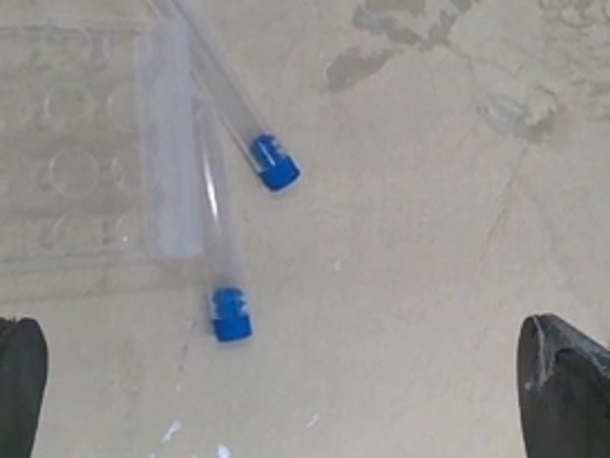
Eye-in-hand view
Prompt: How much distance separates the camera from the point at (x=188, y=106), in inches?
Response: 13.2

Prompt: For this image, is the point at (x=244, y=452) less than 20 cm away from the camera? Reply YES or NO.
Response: NO.

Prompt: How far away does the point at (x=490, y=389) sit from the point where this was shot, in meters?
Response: 0.403

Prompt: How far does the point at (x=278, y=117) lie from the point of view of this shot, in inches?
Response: 14.0

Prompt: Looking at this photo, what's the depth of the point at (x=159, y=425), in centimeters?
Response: 33.1

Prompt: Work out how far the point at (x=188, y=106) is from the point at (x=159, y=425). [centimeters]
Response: 11.0

